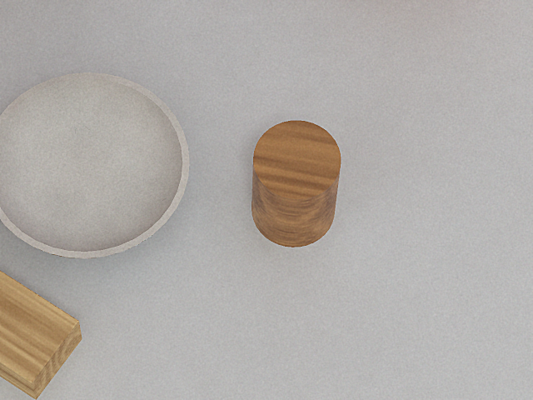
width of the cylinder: 3.6 centimeters.
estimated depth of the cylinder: 81.8 centimeters.
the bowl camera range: 86.9 centimeters.
